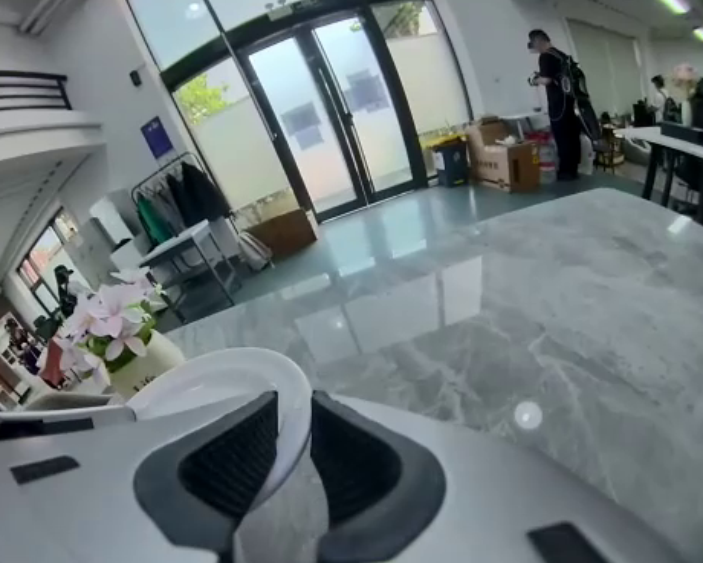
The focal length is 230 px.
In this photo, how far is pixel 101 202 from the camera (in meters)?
1.654

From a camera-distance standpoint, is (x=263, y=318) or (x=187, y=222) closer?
(x=263, y=318)

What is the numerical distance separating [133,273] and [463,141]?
3307mm

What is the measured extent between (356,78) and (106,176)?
3386 millimetres

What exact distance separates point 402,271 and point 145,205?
2968 millimetres

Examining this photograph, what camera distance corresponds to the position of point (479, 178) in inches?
102.84

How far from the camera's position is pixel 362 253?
205.4 centimetres

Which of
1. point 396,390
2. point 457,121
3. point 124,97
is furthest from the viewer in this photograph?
point 457,121

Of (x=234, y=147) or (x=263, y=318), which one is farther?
(x=234, y=147)

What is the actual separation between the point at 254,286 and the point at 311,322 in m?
1.973

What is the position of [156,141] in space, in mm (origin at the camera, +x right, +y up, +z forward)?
(-2133, 1655, 1789)

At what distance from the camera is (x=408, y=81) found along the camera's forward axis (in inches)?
93.18

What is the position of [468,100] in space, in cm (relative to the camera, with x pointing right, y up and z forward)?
(165.5, 233.2, 255.3)

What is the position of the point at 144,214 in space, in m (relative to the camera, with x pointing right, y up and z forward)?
(-2.288, 0.780, 1.884)

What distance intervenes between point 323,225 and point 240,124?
64.10 inches

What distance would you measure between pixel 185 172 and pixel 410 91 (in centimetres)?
282.6

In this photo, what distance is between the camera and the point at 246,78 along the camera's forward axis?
1.959m

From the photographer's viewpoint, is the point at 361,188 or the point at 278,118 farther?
the point at 361,188

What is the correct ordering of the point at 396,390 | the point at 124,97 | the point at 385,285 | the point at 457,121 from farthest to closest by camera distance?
the point at 457,121, the point at 124,97, the point at 385,285, the point at 396,390

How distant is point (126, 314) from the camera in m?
0.206

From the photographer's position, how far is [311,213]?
8.668 feet

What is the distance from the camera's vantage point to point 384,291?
339 millimetres

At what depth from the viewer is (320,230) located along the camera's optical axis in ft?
9.230
